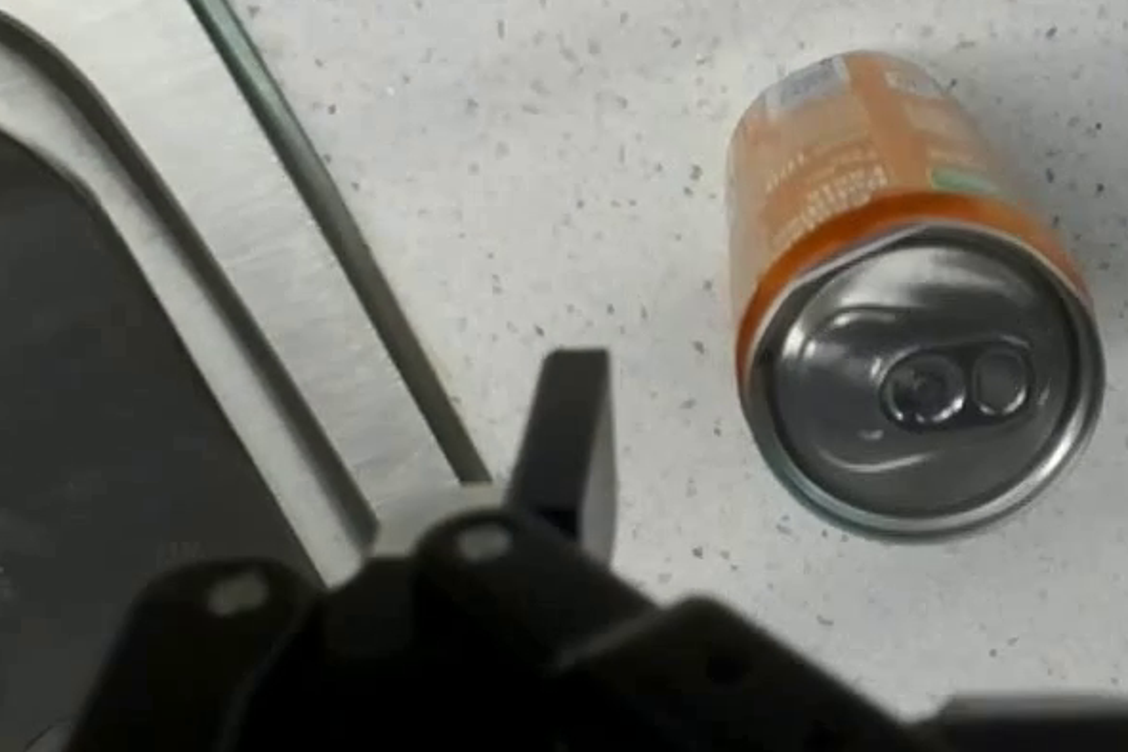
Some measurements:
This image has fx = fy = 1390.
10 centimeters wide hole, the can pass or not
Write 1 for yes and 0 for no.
1

